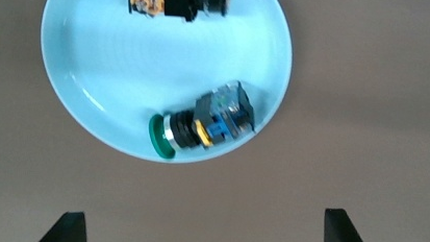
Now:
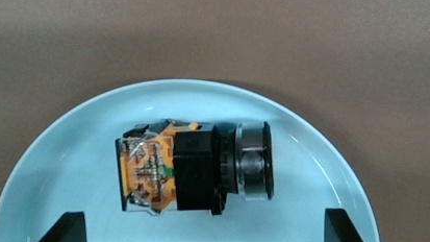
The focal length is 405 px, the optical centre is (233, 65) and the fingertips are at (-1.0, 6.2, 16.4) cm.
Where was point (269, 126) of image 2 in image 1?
out of view
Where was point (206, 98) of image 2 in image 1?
out of view
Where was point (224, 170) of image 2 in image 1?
out of view
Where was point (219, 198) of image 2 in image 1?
[191, 12]
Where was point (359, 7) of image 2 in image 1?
out of view
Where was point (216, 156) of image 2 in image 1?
out of view
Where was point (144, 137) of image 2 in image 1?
out of view
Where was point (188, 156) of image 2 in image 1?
out of view
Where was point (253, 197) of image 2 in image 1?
[213, 14]
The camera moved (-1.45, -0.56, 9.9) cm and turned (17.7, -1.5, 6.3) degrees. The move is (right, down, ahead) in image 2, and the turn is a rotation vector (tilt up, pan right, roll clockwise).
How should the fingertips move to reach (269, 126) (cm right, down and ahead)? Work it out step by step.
Same point in image 1: out of view, so can't triangulate
Estimated depth ~ 18.4 cm
Right of the camera = (x - centre x) * depth / focal length = (269 - 233) * 18.4 / 405 = 1.6 cm
Down from the camera = (y - centre y) * depth / focal length = (126 - 65) * 18.4 / 405 = 2.8 cm
Offset = (right, down, depth) - fingertips = (1.6, 2.8, 18.4) - (-1.0, 6.2, 16.4) = (2.6, -3.4, 2.0) cm
Between the fingers? no
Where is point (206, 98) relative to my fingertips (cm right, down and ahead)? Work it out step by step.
Same point in image 1: out of view, so can't triangulate
Estimated depth ~ 19.1 cm
Right of the camera = (x - centre x) * depth / focal length = (206 - 233) * 19.1 / 405 = -1.3 cm
Down from the camera = (y - centre y) * depth / focal length = (98 - 65) * 19.1 / 405 = 1.6 cm
Offset = (right, down, depth) - fingertips = (-1.3, 1.6, 19.1) - (-1.0, 6.2, 16.4) = (-0.3, -4.6, 2.7) cm
Between the fingers? no
